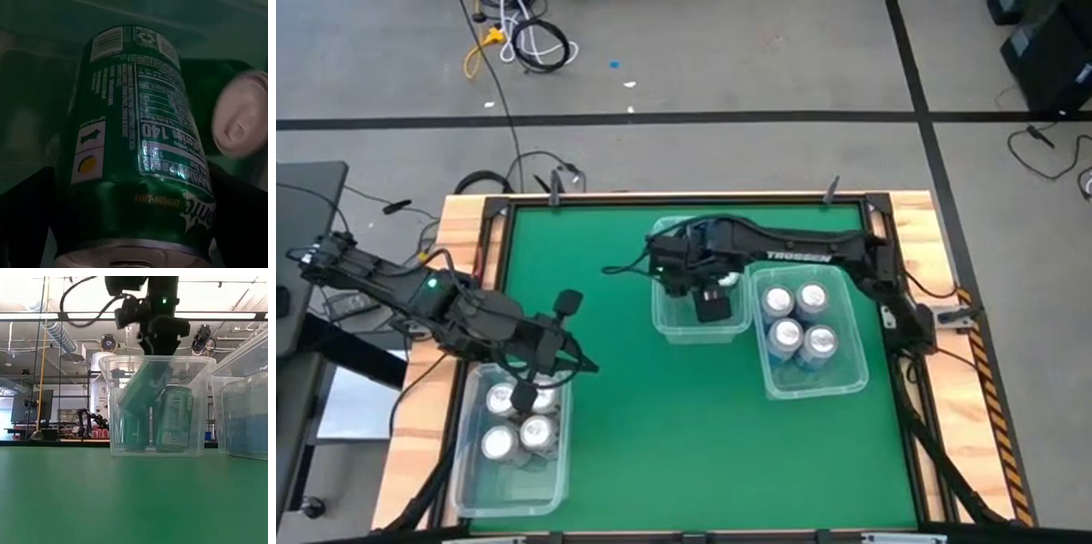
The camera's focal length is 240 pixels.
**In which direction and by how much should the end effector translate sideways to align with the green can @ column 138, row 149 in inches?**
0.1 inches right

